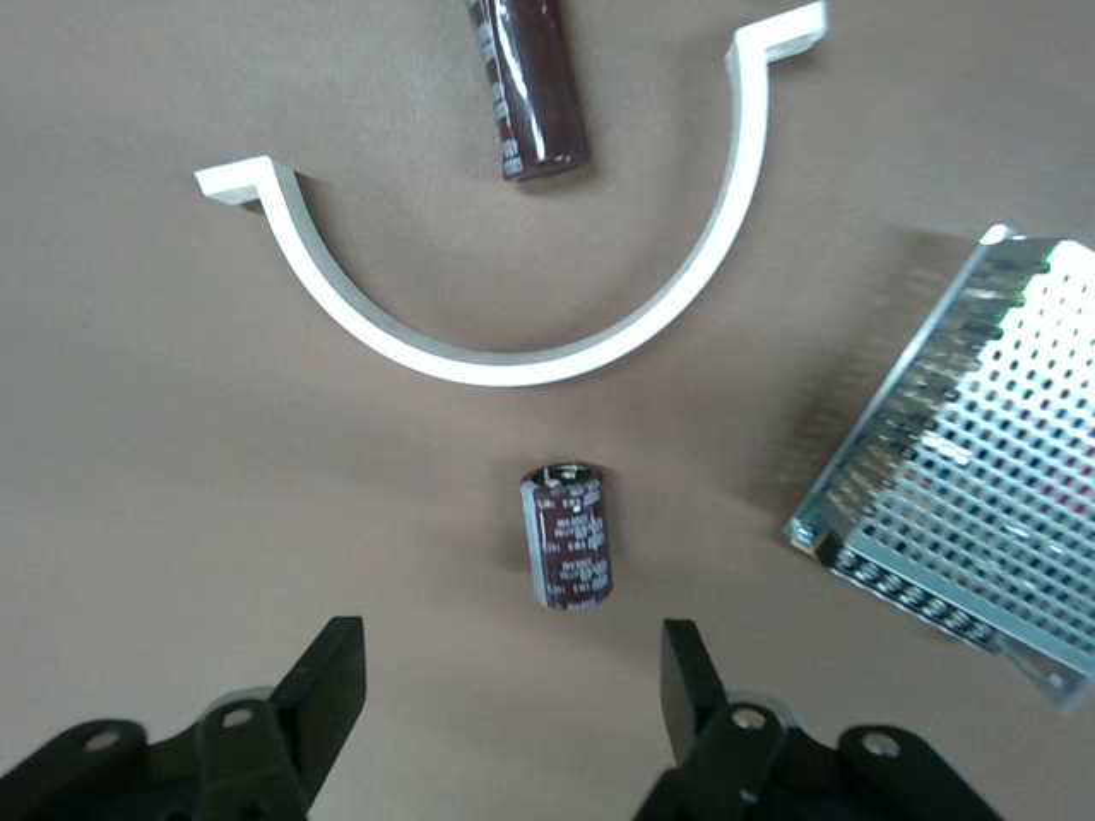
**Camera's view: is leftward or rightward the way to push the electrolytic capacitor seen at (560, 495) so it ends up touching the white curved clip?
1) rightward
2) leftward**
1) rightward

**If a scanner swept across the photo starting from its right edge, which would it reach first, the electrolytic capacitor or the white curved clip?
1) the white curved clip
2) the electrolytic capacitor**
1) the white curved clip

